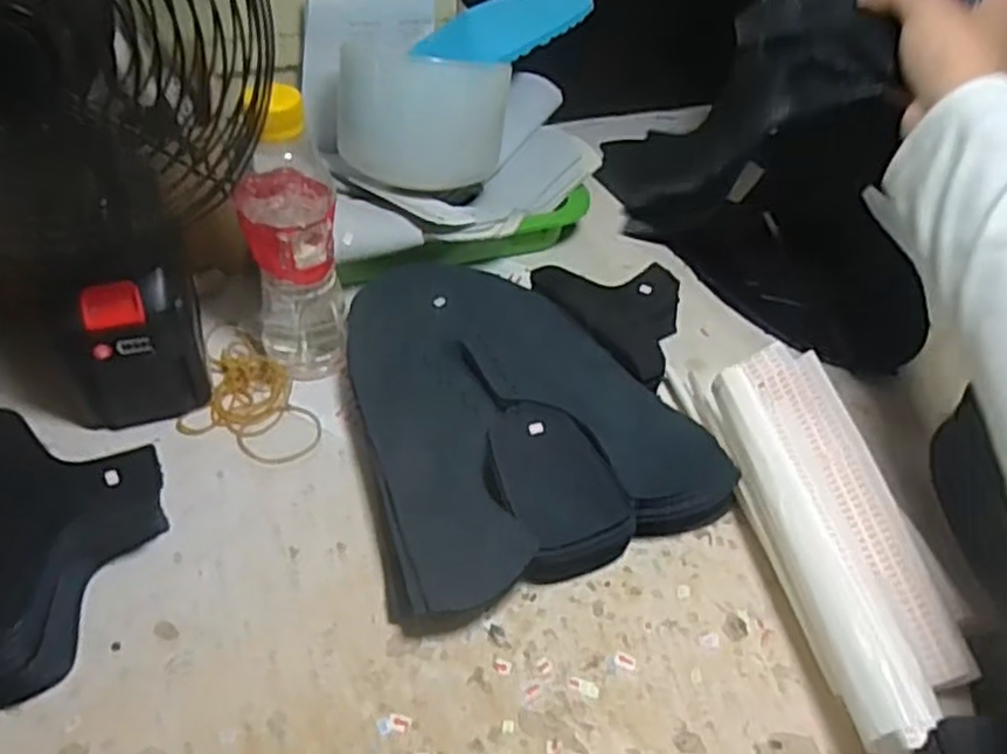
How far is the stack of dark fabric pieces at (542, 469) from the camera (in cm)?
50.1
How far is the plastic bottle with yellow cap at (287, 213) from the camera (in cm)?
48.9
